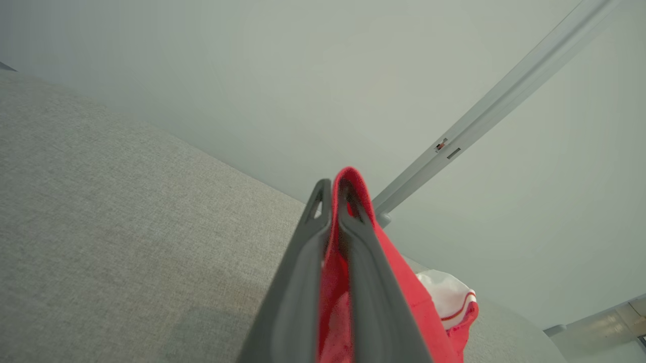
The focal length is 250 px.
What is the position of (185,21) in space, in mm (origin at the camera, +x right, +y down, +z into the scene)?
(-255, -286, 448)

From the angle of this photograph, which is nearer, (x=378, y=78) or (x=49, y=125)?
(x=49, y=125)

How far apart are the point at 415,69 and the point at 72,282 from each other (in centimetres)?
53.3

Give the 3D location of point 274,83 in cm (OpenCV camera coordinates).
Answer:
(-9.7, -18.5, 50.0)

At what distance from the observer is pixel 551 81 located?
17.95 inches

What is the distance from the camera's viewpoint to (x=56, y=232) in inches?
6.32

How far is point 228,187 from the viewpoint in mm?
286

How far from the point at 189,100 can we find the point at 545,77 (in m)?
0.719

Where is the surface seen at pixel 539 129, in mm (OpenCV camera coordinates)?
(462, -97, 510)

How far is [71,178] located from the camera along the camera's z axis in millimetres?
192

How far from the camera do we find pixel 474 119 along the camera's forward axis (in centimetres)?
51.1

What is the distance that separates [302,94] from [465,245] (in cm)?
63.0

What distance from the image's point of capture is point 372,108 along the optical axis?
512 mm

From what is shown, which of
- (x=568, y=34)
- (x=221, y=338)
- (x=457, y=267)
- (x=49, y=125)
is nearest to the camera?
(x=221, y=338)

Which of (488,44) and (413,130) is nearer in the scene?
(488,44)

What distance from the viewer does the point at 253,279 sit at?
21.9 centimetres

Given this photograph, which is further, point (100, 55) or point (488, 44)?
point (100, 55)

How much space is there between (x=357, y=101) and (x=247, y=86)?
0.228m

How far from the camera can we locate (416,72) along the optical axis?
46.7cm

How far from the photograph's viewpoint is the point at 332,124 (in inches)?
21.23

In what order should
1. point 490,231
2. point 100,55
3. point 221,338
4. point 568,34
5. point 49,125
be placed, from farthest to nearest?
1. point 490,231
2. point 100,55
3. point 568,34
4. point 49,125
5. point 221,338

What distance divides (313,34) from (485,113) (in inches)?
14.98

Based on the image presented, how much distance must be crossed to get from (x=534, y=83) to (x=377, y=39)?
0.316 m
